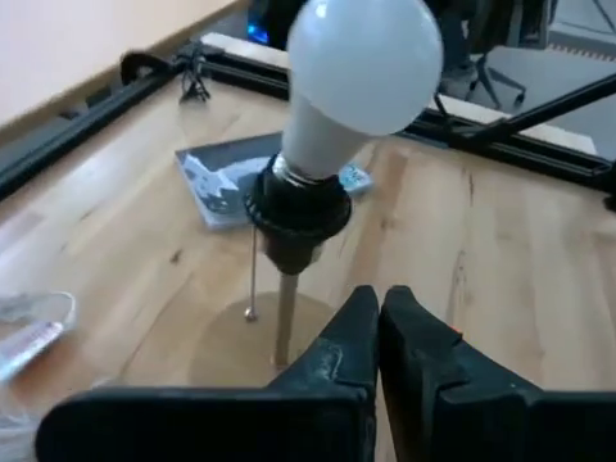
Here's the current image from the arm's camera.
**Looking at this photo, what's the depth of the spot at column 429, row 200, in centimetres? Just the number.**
54.1

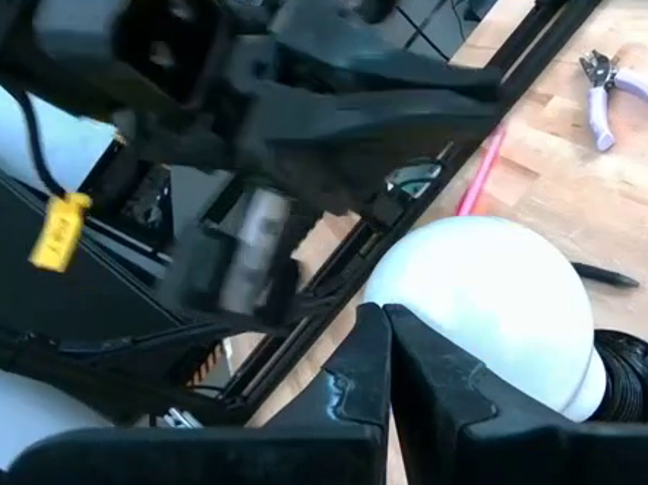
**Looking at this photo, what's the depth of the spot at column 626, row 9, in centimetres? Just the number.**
42.5

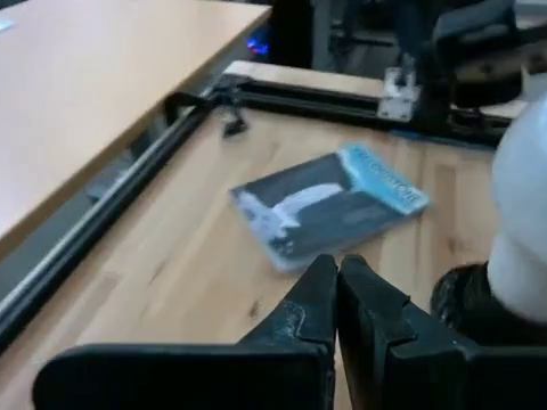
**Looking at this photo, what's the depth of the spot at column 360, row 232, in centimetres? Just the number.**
43.4

